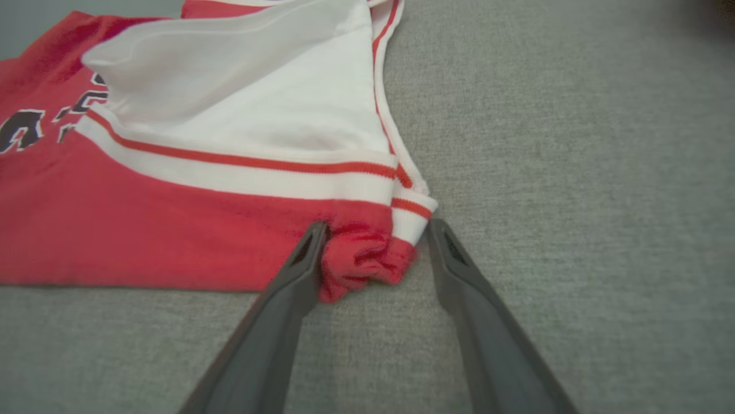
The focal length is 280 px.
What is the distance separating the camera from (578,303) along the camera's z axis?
78mm

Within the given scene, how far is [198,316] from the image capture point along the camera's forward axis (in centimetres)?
9.7

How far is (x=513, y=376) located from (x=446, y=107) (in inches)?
4.05

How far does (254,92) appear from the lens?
0.138 metres

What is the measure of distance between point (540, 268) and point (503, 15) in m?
0.148

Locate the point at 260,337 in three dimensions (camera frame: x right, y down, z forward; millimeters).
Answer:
(-24, 30, 65)

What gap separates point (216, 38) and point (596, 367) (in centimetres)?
18.5

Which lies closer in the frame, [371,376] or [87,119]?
[371,376]

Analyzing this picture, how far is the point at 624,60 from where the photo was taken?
0.122 meters

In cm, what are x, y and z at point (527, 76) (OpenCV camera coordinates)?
(7.3, -5.8, 12.5)

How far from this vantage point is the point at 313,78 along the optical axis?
138mm

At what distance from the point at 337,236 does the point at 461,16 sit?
153 millimetres

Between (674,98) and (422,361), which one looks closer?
(422,361)

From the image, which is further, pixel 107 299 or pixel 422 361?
pixel 107 299

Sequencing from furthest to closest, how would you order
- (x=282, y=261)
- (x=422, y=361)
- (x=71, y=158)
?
(x=71, y=158) → (x=282, y=261) → (x=422, y=361)

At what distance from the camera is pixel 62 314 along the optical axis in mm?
108

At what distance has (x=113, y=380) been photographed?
0.092 m

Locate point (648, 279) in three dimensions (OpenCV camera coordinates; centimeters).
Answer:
(8.1, 2.1, 7.8)

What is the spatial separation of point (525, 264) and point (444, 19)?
0.149m

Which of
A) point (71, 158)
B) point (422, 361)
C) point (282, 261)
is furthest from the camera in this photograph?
point (71, 158)

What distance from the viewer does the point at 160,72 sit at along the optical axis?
12.7cm

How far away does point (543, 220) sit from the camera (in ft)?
0.300

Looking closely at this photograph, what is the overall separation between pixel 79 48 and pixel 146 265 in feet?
0.765
